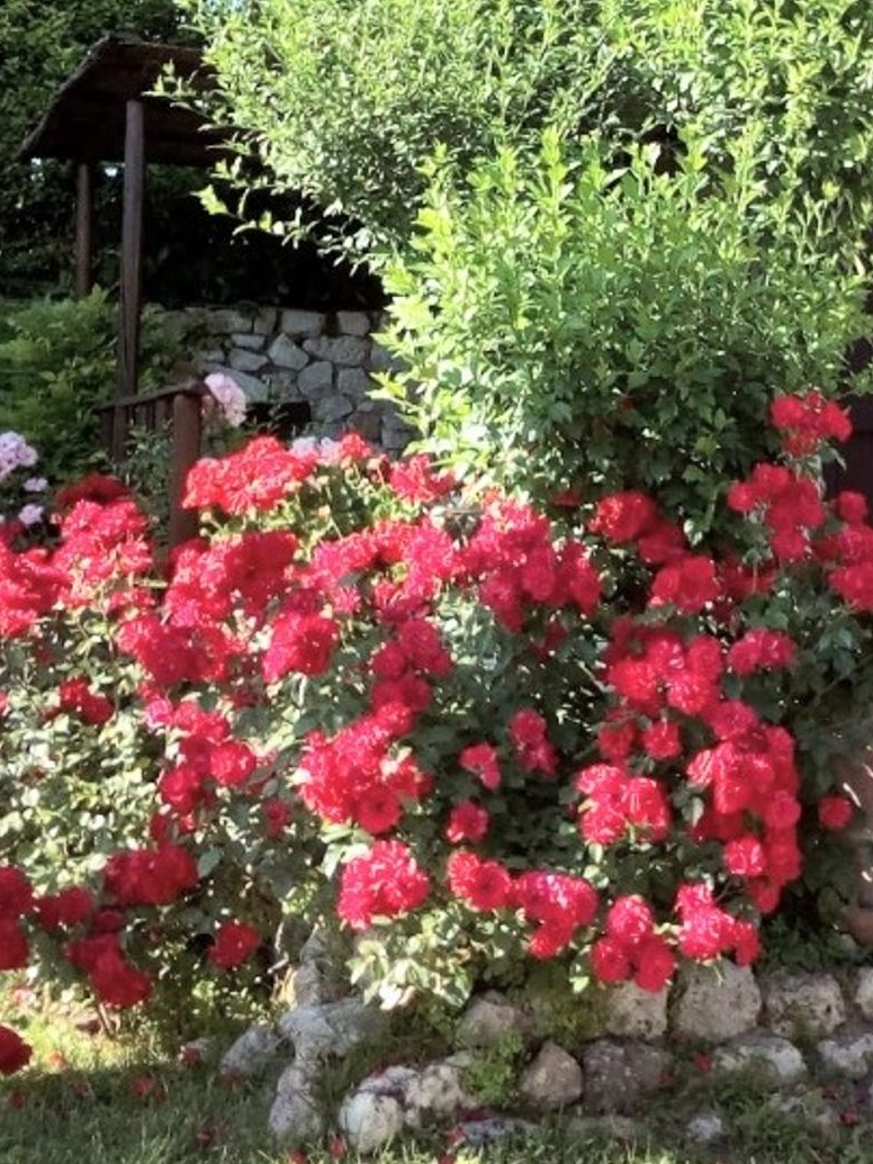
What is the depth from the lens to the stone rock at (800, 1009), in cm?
384.6
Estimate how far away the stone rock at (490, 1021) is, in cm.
366.8
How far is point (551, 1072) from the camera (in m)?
3.65
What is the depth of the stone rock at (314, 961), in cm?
395.5
